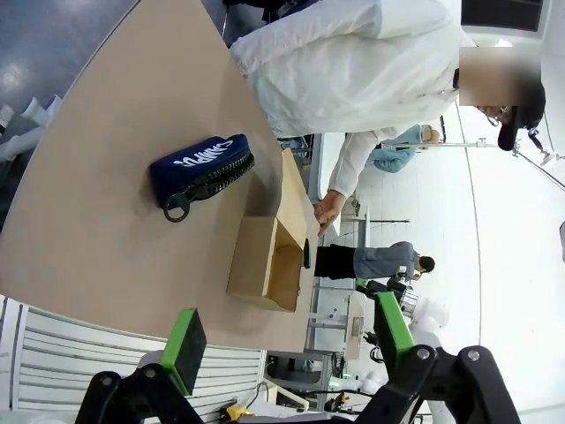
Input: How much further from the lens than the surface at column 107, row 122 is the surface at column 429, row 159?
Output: ~438 centimeters
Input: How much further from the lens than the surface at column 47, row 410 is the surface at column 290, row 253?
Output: ~57 centimeters
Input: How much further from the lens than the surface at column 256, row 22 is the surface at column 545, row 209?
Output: ~121 centimeters
